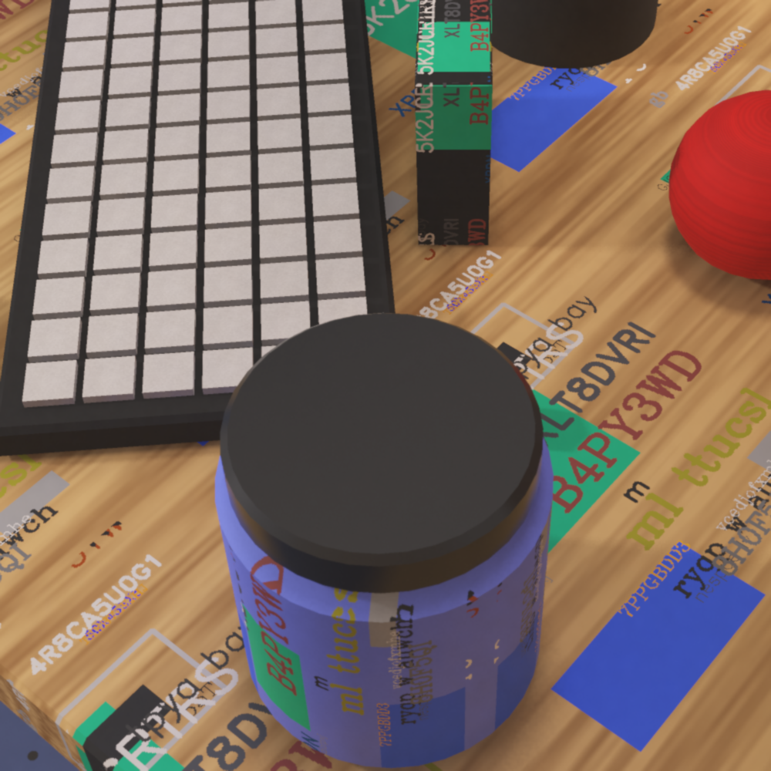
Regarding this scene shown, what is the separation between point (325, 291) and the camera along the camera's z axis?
1.630 feet

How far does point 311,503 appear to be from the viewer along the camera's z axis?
1.108 ft

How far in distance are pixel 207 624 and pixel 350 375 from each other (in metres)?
0.110

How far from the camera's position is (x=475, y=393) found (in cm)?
35.7

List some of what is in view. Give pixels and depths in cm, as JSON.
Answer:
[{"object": "keyboard", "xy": [186, 212], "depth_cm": 52.4}, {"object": "jar", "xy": [386, 535], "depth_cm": 33.1}]

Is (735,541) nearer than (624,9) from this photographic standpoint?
Yes

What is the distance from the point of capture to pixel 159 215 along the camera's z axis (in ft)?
1.717

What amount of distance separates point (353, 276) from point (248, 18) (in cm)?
15.5

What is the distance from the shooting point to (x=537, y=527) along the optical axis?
35.4 centimetres

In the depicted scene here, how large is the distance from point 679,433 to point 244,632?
6.41 inches

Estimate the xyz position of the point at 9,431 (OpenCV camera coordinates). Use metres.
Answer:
(-0.118, 0.014, 0.467)

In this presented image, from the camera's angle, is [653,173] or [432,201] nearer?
[432,201]

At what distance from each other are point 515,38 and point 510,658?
0.301 meters

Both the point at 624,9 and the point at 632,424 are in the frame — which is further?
the point at 624,9

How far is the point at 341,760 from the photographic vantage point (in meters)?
0.404

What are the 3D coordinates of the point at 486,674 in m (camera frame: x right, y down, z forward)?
(0.025, 0.073, 0.374)

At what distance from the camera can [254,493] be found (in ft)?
1.117

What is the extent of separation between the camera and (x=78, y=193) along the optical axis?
1.747ft
